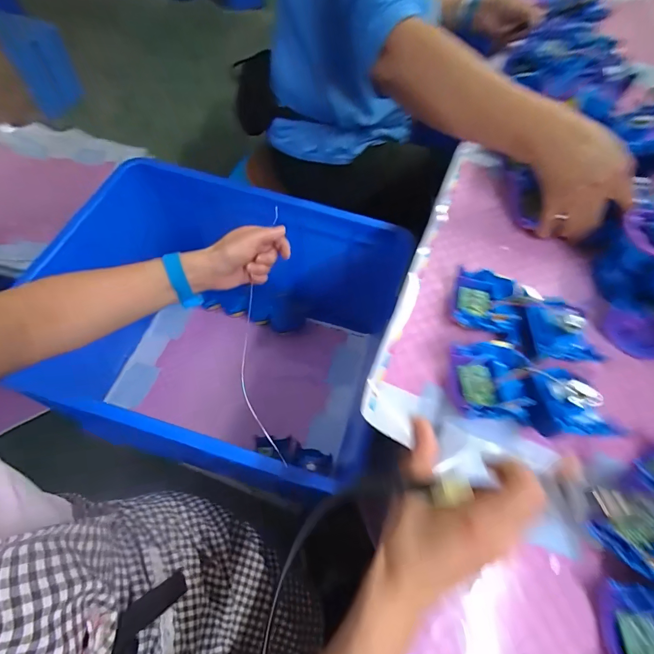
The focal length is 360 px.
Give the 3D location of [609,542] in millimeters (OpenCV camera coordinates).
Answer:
(246, 189, 306)

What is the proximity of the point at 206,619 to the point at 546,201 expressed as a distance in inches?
26.56

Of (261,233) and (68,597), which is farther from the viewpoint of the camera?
(261,233)

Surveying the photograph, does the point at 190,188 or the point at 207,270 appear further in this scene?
the point at 190,188

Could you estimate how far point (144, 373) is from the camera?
865 millimetres

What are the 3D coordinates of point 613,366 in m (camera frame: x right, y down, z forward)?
(0.326, 0.047, 0.412)

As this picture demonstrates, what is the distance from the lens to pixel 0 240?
1055 millimetres

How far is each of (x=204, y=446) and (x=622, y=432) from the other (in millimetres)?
467

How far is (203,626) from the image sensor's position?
1.285 feet

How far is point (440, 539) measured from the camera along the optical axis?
22.5cm

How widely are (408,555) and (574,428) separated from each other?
23.2 cm

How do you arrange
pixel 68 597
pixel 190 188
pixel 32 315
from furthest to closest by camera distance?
pixel 190 188 > pixel 32 315 > pixel 68 597

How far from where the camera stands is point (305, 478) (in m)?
0.451

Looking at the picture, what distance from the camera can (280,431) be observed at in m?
0.845

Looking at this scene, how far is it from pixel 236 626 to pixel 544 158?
2.317 ft

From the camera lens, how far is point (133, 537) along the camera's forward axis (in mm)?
392

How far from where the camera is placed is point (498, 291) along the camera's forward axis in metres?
0.452

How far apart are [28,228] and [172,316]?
763 millimetres

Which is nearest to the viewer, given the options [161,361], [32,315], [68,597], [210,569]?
[68,597]

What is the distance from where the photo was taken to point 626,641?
0.282 meters

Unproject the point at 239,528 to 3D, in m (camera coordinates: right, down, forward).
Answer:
(-0.123, 0.283, 0.487)

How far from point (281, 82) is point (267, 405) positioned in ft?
2.482

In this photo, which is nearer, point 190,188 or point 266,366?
point 190,188
